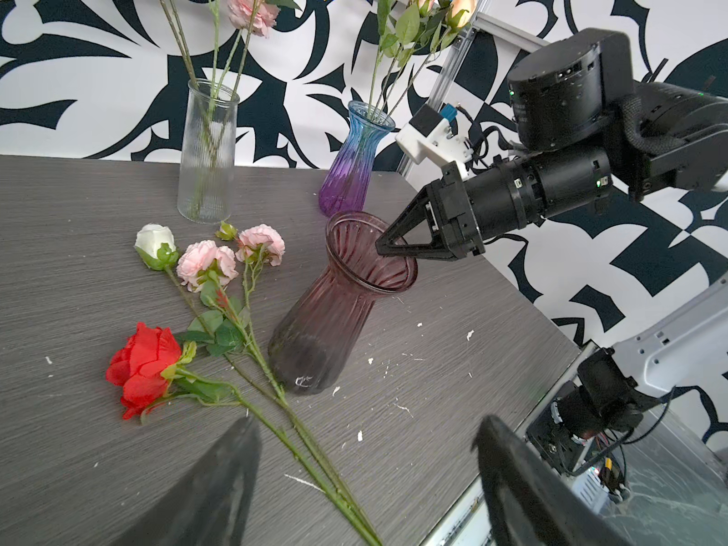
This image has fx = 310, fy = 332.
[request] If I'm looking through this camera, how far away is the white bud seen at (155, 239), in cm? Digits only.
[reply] 42
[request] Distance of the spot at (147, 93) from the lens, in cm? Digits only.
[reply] 55
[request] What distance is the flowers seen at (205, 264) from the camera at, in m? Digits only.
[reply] 0.42
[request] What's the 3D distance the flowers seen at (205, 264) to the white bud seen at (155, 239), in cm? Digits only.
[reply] 8
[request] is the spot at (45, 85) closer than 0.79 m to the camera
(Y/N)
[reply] Y
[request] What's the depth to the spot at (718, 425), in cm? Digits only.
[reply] 62
